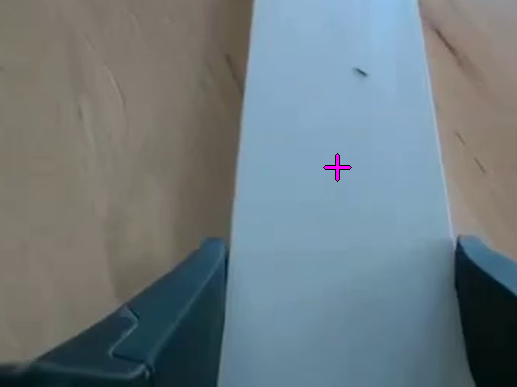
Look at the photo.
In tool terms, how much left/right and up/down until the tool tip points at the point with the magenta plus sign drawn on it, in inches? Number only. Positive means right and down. -0.1, -0.7
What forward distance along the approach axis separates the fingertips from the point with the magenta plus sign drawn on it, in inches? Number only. 0.5
